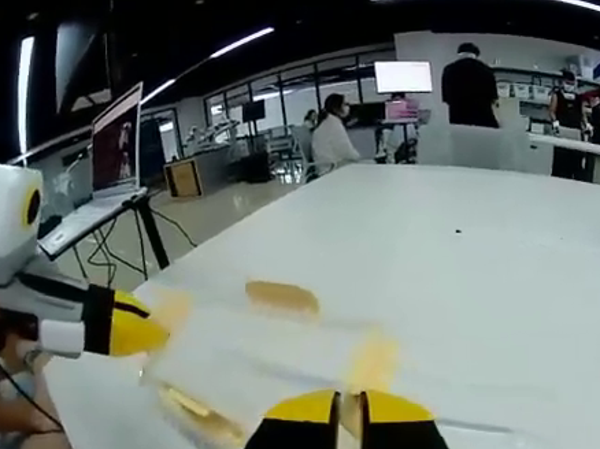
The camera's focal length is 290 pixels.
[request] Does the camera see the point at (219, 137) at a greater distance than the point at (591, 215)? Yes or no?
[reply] yes
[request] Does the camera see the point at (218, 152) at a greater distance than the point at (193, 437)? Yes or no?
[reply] yes
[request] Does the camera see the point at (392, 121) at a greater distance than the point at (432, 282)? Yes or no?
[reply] yes
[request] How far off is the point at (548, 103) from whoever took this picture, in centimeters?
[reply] approx. 246 cm
